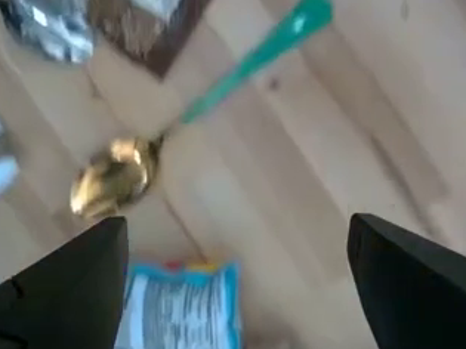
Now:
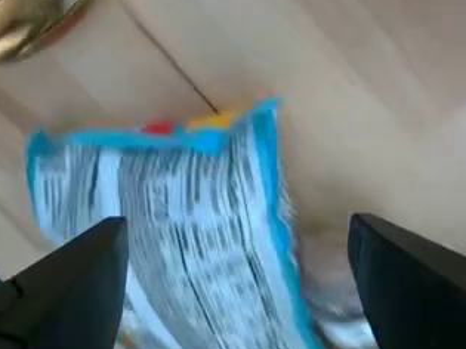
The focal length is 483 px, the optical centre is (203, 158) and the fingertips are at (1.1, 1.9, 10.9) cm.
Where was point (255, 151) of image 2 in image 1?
[224, 288]
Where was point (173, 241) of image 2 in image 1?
[172, 334]
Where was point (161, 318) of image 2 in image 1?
out of view
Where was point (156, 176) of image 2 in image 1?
[167, 294]
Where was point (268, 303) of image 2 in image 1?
out of view
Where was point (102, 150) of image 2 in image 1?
[137, 275]
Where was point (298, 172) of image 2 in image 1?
[248, 304]
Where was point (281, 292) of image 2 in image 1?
out of view
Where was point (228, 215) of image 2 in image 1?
[205, 322]
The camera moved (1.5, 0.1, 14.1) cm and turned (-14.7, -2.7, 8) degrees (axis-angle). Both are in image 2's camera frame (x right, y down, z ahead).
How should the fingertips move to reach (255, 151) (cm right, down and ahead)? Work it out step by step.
In image 1: (224, 288)
Lens distortion: small
Without the rotation = (224, 288) rotated by (14.7, 2.7, -8) degrees = (255, 156)
Disparity in y = 156 - 151 = 5 px, too small to triangulate
Depth by eye ~ 15.3 cm
Right of the camera = (x - centre x) * depth / focal length = (255 - 203) * 15.3 / 483 = 1.6 cm
Down from the camera = (y - centre y) * depth / focal length = (151 - 158) * 15.3 / 483 = -0.2 cm
From the fingertips = (right, down, depth) - fingertips = (1.6, -0.2, 15.3) - (1.1, 1.9, 10.9) = (0.5, -2.1, 4.4) cm
Between the fingers? no
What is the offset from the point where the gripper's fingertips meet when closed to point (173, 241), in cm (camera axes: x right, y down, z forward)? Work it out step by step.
In image 1: (172, 334)
Lens distortion: small
Without the rotation = (172, 334) rotated by (14.7, 2.7, -8) degrees = (211, 204)
Disparity in x = 211 - 173 = 38 px
Pixels from centre = 211 - 203 = 8 px
Depth = (focal length * move right - pixels from centre * move ahead) / disparity = (483 * 1.5 - 8 * 14.1) / 38 = (724.5 - 112.8) / 38 = 611.7 / 38 = 16.1 cm
Right of the camera = (x - centre x) * depth / focal length = (173 - 203) * 16.1 / 483 = -1.0 cm
Down from the camera = (y - centre y) * depth / focal length = (241 - 158) * 16.1 / 483 = 2.8 cm
From the fingertips = (right, down, depth) - fingertips = (-1.0, 2.8, 16.1) - (1.1, 1.9, 10.9) = (-2.1, 0.9, 5.2) cm
Between the fingers? no
